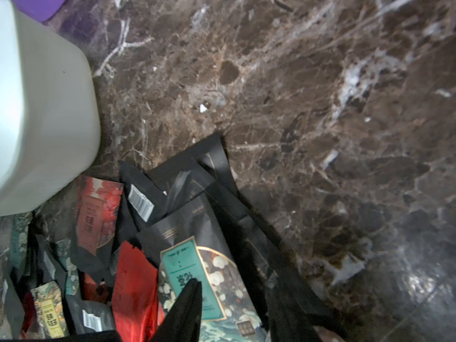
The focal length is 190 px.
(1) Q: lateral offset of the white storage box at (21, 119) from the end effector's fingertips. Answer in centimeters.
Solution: 16.0 centimeters left
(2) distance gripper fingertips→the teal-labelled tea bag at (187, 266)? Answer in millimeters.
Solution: 44 millimeters
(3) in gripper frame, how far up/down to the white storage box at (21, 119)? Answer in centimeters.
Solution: 5.9 centimeters up
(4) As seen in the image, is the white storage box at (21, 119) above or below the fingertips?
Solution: above
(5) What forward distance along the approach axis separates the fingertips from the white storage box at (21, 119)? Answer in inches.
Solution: 3.2 inches
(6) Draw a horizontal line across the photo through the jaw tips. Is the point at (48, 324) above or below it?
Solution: below
